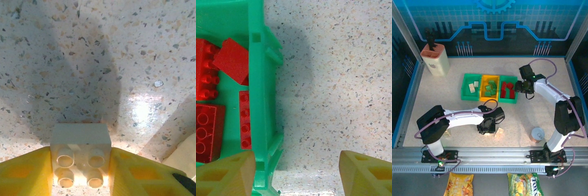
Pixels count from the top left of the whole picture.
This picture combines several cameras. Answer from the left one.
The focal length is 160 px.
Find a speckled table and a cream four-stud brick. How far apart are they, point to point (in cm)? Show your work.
Speckled table: at (29, 61), depth ≈ 8.4 cm
Cream four-stud brick: at (80, 141), depth ≈ 8.5 cm
Difference across the image ≈ 5.0 cm
Depth difference = 8.5 − 8.4 = 0.1 cm
Straight-line distance = √(difference across the image² + depth difference²) = √(5.0² + 0.1²) = 5.0 cm
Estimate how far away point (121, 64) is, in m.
0.08
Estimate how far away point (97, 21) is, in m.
0.08
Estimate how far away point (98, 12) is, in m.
0.07
